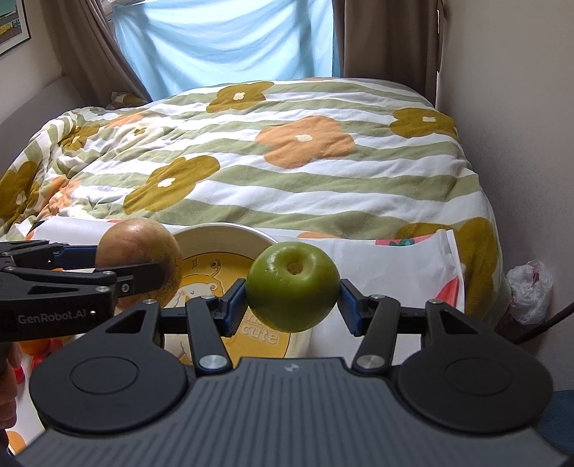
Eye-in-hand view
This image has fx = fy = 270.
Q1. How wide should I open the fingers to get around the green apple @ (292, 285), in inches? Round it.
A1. Approx. 2 in.

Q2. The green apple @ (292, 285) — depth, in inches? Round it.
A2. Approx. 5 in.

